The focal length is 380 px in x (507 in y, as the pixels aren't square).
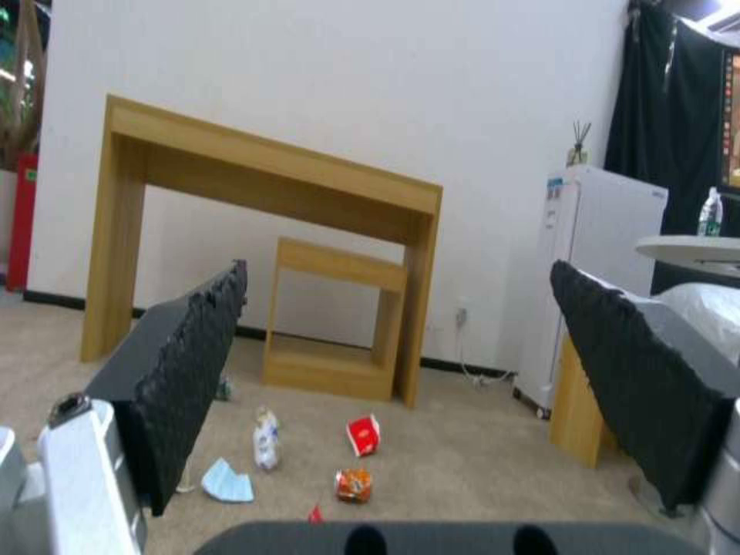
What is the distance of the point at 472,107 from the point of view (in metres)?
2.24

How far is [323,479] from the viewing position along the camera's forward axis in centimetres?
103.0

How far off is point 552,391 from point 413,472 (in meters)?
1.04

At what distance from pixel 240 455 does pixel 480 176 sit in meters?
1.84

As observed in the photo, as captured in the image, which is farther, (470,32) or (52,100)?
(470,32)

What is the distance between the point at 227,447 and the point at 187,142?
862 millimetres

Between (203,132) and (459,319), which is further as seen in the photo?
(459,319)

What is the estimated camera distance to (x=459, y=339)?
7.701 ft

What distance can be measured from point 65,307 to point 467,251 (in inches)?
86.96

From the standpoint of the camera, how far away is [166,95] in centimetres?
189.7

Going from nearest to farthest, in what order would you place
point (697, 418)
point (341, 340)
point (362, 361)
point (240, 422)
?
point (697, 418)
point (240, 422)
point (362, 361)
point (341, 340)

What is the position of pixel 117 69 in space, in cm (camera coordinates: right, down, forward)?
(-126.9, -78.3, 184.4)

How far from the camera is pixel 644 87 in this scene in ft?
8.07

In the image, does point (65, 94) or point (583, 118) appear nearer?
point (65, 94)

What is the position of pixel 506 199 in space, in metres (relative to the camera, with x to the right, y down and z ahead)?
(0.865, -0.372, 2.341)

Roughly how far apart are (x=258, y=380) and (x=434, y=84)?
1.58m

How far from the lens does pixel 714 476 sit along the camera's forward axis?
0.07 m

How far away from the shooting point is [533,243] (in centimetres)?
240.5

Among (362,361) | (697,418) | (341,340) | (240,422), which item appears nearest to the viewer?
(697,418)

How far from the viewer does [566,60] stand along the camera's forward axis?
2354 mm

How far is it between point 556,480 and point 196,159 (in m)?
1.70

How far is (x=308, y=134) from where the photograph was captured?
81.04 inches

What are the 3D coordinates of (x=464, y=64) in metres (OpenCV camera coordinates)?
(0.563, -0.957, 2.207)
